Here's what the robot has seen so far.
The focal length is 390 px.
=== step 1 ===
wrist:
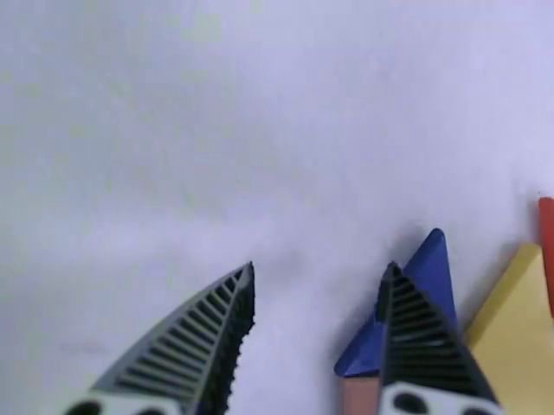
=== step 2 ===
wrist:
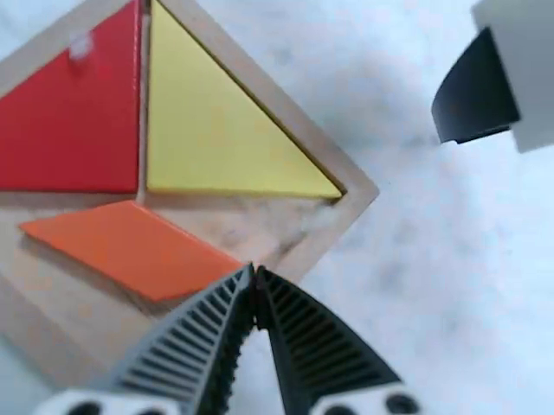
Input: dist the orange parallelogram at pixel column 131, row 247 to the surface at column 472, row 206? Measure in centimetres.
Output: 13.2 cm or so.
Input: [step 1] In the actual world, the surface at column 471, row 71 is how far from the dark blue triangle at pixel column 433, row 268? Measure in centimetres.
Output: Around 7.0 cm, point to point.
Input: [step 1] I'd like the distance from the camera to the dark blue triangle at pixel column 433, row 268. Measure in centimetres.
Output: Looks like 13.7 cm.
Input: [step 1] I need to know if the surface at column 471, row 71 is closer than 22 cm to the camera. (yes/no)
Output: yes
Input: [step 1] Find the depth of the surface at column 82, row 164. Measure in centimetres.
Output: Close to 13.3 cm.
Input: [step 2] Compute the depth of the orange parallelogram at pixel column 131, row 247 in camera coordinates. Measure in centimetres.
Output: Looks like 12.8 cm.
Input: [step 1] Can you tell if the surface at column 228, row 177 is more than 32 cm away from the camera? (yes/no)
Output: no
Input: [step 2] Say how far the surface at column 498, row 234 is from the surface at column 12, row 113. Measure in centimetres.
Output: Somewhere around 18.3 cm.
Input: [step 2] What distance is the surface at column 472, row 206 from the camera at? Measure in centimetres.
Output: 16.1 cm from the camera.
